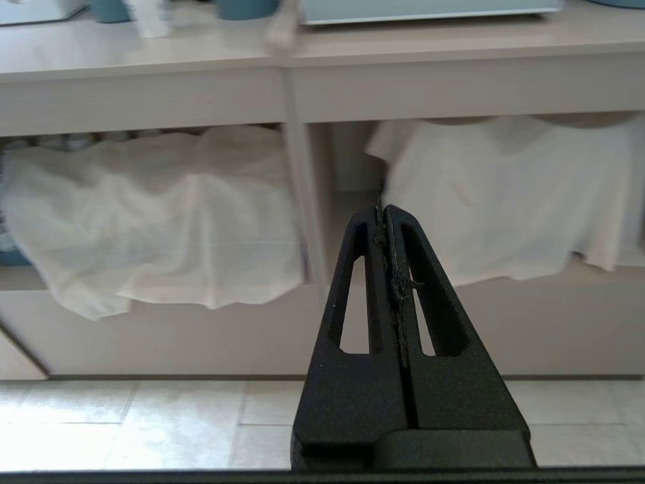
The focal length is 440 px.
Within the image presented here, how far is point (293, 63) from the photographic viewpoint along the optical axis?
0.628 m

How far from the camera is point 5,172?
1065mm

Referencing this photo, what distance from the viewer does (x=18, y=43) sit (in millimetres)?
783

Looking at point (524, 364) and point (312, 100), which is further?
point (524, 364)

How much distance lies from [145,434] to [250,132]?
0.831m

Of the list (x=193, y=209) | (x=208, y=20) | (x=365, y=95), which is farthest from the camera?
(x=193, y=209)

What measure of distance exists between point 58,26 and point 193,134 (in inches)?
12.84

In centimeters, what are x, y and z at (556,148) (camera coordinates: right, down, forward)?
(42.9, -17.2, 78.9)

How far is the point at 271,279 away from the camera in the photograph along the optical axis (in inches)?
38.04

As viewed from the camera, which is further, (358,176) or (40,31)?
(358,176)

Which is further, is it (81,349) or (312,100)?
(81,349)

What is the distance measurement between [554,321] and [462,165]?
44.5 centimetres

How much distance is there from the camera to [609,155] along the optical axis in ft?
2.559

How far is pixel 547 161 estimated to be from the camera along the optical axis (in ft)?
2.635

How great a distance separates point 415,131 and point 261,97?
0.967 ft

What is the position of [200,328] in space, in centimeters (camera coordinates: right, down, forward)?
(-29.5, 20.9, 109.1)

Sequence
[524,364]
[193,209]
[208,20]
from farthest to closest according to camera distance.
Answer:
[524,364]
[193,209]
[208,20]

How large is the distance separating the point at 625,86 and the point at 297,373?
38.23 inches

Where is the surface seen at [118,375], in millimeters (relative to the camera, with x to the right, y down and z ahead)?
(-587, 383, 1300)

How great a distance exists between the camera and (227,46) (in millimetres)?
678

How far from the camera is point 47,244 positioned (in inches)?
40.73

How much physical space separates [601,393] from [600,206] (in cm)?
56.5

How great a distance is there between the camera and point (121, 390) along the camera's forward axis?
4.189 feet
